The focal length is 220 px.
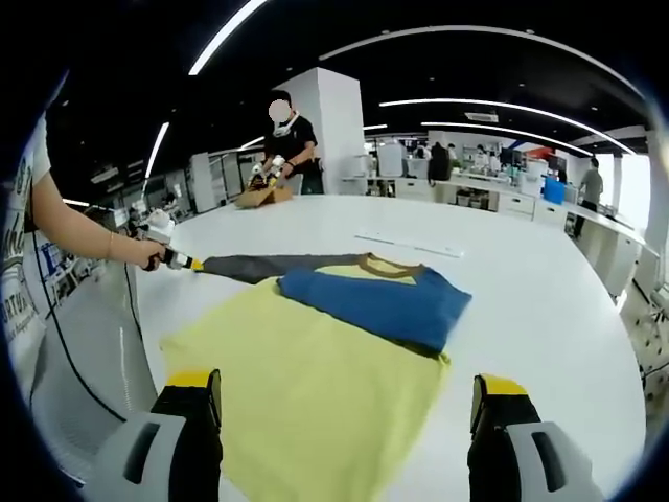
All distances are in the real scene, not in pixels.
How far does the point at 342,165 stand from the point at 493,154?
4.266m

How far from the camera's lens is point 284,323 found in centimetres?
29.8

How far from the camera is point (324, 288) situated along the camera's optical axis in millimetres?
360

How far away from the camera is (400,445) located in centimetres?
13.9

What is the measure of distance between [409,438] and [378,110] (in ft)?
21.260

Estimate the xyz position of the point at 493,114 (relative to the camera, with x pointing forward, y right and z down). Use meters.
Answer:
(3.628, 3.860, -4.001)

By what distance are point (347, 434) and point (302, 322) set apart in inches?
6.68

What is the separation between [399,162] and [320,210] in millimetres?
1806

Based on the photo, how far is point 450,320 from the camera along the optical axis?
266 millimetres

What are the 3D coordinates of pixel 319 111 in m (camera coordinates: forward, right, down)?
(2.494, -0.336, -2.208)

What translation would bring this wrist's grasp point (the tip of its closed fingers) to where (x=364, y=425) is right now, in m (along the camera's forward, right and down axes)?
(0.035, 0.007, 0.083)

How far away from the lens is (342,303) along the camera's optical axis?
0.325 metres

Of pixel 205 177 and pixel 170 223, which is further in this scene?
pixel 205 177

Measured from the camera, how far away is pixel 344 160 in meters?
2.984

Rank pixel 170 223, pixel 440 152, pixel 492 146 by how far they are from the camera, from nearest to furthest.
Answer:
1. pixel 170 223
2. pixel 440 152
3. pixel 492 146

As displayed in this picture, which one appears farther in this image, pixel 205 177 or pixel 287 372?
pixel 205 177

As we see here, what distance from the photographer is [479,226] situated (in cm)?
62.9

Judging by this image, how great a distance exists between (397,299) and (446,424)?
19.6cm

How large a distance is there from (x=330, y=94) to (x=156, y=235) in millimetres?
3296

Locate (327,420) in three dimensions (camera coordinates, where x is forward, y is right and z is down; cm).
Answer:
(16.9, -1.4, 13.8)

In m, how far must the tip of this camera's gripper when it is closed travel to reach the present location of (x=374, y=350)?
0.122

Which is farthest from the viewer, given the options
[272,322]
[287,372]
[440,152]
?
[440,152]

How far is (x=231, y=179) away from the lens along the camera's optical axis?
5.009 m

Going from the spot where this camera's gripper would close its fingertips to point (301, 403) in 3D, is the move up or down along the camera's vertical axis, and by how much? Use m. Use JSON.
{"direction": "down", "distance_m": 0.076}

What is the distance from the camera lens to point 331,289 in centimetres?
35.7

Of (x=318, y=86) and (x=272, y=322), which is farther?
(x=318, y=86)

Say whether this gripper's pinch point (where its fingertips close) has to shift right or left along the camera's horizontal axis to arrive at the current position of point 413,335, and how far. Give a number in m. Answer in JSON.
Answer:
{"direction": "right", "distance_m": 0.074}
